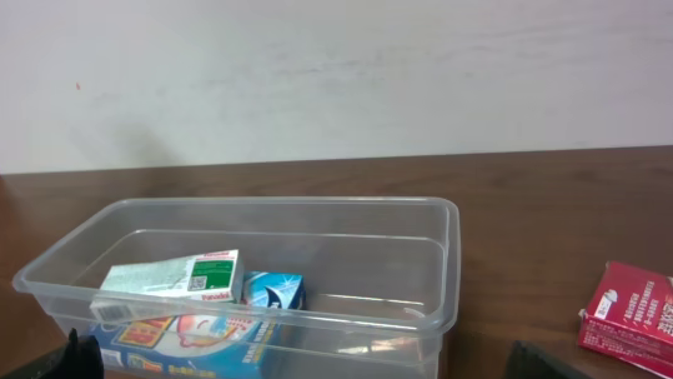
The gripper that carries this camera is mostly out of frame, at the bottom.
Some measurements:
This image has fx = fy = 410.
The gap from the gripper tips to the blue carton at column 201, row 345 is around 0.204 m.
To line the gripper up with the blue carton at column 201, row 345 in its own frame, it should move 0.071 m to the left and 0.122 m down.
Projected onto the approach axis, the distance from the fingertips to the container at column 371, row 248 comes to 0.223 m.
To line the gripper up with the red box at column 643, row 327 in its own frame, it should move 0.208 m to the right and 0.088 m down.
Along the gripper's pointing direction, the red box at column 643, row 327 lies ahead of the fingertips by 0.127 m.
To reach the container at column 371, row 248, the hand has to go right.
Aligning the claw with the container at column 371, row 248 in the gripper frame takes 0.055 m to the right and 0.085 m down.
